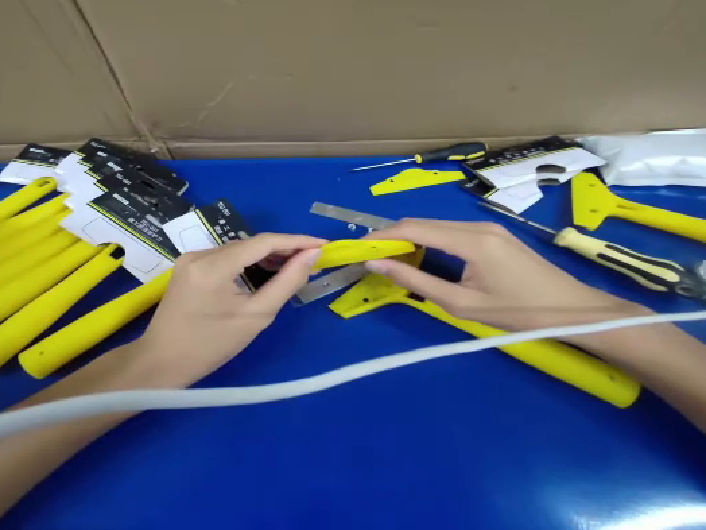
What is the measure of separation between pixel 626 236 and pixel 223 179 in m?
0.38

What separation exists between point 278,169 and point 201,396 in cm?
38.7

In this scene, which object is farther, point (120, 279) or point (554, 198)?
point (554, 198)

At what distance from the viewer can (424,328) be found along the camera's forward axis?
365 millimetres

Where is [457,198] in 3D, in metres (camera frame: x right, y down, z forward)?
(0.101, -0.090, 0.441)

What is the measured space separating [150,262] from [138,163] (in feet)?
0.52

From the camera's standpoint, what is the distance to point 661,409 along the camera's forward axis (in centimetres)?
34.5

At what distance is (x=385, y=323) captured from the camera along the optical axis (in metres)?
0.36

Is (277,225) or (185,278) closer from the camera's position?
(185,278)

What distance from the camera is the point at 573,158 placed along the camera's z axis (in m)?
0.45

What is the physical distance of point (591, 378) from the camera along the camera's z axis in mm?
335

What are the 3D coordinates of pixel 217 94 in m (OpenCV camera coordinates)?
(-0.121, -0.201, 0.339)

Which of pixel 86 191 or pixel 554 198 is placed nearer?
pixel 86 191

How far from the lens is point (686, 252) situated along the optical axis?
1.357 ft

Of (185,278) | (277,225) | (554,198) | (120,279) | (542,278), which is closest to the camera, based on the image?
(185,278)

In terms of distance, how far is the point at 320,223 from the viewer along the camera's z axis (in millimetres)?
406

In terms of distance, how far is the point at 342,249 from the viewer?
31.3cm

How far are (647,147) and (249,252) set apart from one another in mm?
428

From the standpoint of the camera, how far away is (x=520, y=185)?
437mm

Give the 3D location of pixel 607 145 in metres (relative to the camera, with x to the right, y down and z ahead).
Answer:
(0.259, -0.166, 0.465)

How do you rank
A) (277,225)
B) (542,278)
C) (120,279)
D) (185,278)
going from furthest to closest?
(277,225), (120,279), (542,278), (185,278)

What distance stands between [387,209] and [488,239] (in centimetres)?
15.4

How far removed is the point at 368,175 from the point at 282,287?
0.23 metres
